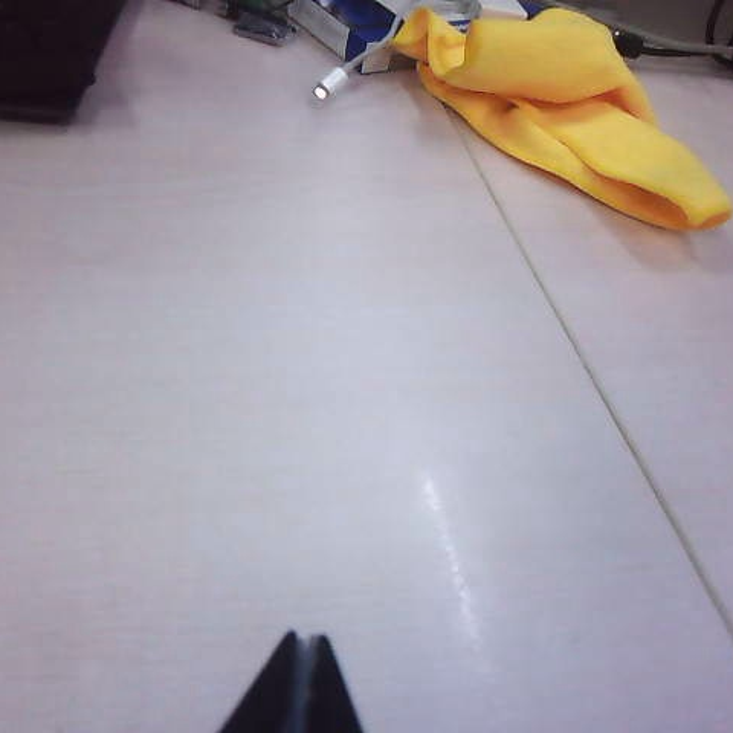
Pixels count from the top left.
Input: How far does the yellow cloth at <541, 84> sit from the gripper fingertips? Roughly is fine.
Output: Looks like 42 cm.
